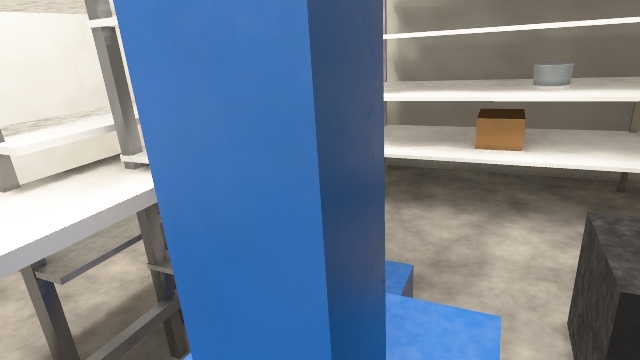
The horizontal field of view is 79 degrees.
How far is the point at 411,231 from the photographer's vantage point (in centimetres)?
265.4

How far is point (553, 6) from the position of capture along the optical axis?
3048mm

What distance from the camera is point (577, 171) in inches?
132.15

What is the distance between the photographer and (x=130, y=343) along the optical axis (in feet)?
4.638

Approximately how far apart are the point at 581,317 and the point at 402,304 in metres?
0.890

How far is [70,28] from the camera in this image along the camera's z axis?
307.1 cm

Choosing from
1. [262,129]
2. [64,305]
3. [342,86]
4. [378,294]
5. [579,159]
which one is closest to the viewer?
[262,129]

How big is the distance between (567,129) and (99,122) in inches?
135.86

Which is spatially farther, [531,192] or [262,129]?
[531,192]

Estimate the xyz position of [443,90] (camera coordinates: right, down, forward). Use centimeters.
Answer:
(88.4, -64.1, 277.8)

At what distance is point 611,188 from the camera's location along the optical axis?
10.241 feet

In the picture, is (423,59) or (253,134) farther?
(423,59)

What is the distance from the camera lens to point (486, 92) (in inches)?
100.70

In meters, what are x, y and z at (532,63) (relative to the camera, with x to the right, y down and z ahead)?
(1.769, -0.970, 3.232)

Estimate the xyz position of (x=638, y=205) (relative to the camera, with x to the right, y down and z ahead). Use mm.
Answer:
(2301, 184, 2804)

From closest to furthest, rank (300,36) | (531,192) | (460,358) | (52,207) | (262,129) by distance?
(300,36) < (262,129) < (460,358) < (52,207) < (531,192)

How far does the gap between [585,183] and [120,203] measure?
352.6 centimetres

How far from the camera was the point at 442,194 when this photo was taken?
3229mm

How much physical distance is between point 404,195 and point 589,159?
1.315 meters

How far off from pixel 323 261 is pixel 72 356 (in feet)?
5.012

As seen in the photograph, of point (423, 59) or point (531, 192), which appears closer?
point (531, 192)

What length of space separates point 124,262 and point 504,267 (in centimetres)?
232.4

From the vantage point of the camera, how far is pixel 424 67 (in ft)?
11.801
